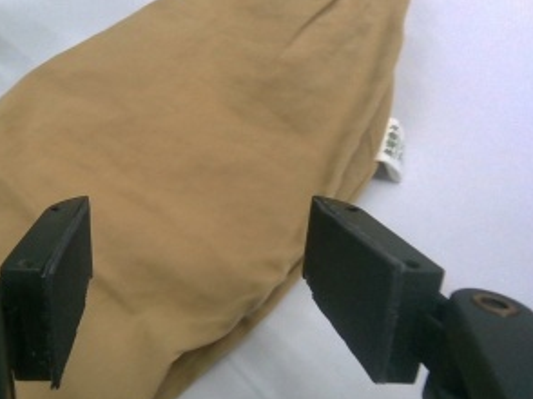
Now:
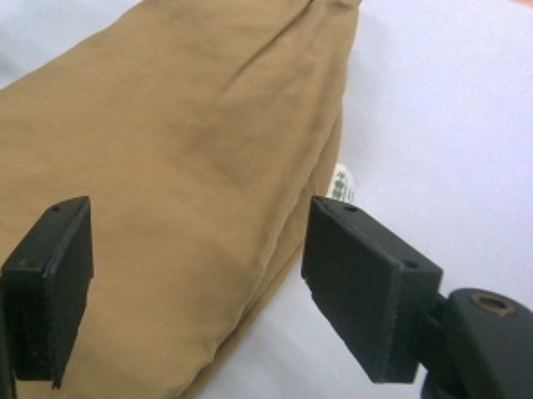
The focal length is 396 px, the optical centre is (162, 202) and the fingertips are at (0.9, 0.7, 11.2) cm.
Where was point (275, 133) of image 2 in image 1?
[335, 85]
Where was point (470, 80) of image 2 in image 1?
[514, 49]
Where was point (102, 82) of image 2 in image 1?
[169, 40]
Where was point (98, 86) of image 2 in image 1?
[166, 43]
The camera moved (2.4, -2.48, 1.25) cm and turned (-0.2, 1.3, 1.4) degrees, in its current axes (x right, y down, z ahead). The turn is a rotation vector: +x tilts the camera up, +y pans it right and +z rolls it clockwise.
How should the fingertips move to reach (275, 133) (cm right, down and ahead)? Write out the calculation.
Match in image 1: (335, 85)
Lens distortion: small
With the camera's turn undone = (335, 85) rotated by (0.2, -1.3, -1.4) degrees = (322, 81)
Shift in y = 81 - 133 = -52 px
Pixels from centre = 81 - 202 = -121 px
Depth = (focal length * move down - pixels from centre * move ahead) / shift = (396 * (-2.48) - (-121) * 1.25) / (-52) = (-982.08 - (-151.25)) / (-52) = -830.83 / (-52) = 16.0 cm
Right of the camera = (x - centre x) * depth / focal length = (275 - 162) * 16.0 / 396 = 4.6 cm
Down from the camera = (y - centre y) * depth / focal length = (133 - 202) * 16.0 / 396 = -2.8 cm
From the fingertips = (right, down, depth) - fingertips = (4.6, -2.8, 16.0) - (0.9, 0.7, 11.2) = (3.7, -3.5, 4.8) cm
Between the fingers? no
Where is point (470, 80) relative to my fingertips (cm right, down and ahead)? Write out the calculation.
Match in image 1: (514, 49)
Lens distortion: small
With the camera's turn undone = (514, 49) rotated by (0.2, -1.3, -1.4) degrees = (495, 42)
Shift in y = 42 - 80 = -38 px
Pixels from centre = 42 - 202 = -160 px
Depth = (focal length * move down - pixels from centre * move ahead) / shift = (396 * (-2.48) - (-160) * 1.25) / (-38) = (-982.08 - (-200)) / (-38) = -782.08 / (-38) = 20.6 cm
Right of the camera ≈ 16.2 cm
Down from the camera ≈ -6.4 cm
From the fingertips = (right, down, depth) - fingertips = (16.2, -6.4, 20.6) - (0.9, 0.7, 11.2) = (15.3, -7.1, 9.4) cm
Between the fingers? no
